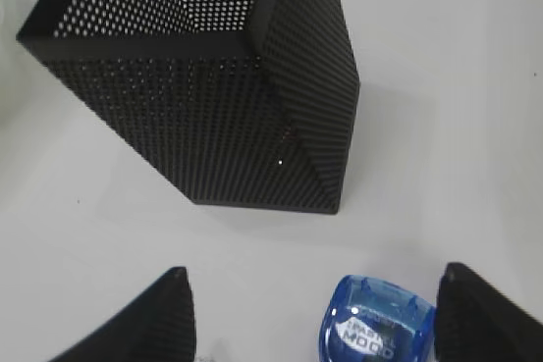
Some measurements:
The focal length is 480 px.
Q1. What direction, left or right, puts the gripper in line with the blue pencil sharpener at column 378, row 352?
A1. right

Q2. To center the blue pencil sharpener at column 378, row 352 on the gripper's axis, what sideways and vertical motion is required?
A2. 0.023 m right; 0.048 m down

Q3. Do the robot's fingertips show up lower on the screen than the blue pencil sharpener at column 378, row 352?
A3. no

